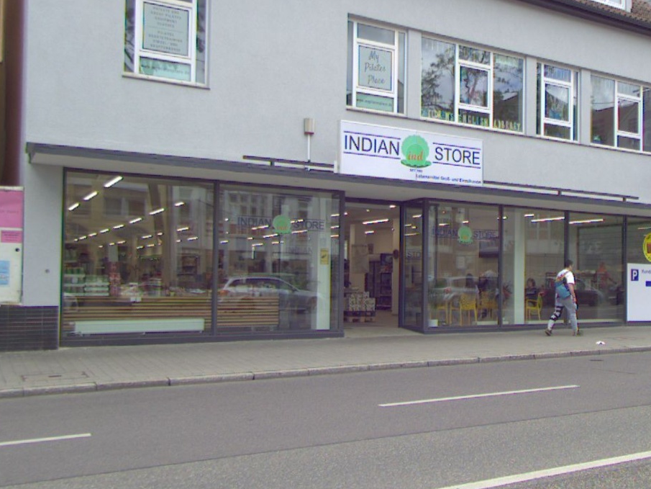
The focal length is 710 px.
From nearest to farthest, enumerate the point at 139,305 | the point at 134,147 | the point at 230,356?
the point at 230,356 → the point at 134,147 → the point at 139,305

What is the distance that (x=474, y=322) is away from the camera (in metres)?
16.5

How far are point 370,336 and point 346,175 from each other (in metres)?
3.09

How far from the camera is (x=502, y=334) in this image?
47.7 ft

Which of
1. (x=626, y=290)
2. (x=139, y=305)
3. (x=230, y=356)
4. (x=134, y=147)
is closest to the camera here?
(x=230, y=356)

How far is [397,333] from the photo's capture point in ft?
47.5

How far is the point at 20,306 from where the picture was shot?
1217 centimetres

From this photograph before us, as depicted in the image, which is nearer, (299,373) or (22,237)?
(299,373)

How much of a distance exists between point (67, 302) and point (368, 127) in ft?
21.3

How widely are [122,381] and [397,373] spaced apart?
12.2 feet

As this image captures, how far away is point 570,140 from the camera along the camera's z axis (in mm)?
17832

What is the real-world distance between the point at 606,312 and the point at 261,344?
10792mm

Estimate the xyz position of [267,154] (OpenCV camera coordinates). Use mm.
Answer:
(-1034, -1576, 13120)

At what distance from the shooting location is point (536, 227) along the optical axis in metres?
22.8

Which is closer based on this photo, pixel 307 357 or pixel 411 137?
pixel 307 357

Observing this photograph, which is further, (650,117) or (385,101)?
(650,117)

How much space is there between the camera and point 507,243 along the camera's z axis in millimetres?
17632

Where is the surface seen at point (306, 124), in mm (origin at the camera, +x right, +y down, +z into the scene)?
(-350, -2329, 14391)

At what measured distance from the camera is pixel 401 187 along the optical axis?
15.3 m

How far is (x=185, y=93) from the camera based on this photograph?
13.5m

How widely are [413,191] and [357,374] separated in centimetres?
663

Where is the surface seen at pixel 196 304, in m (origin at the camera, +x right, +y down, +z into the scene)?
(-2.55, 1.15, 14.39)

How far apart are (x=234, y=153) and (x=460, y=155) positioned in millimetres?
4757
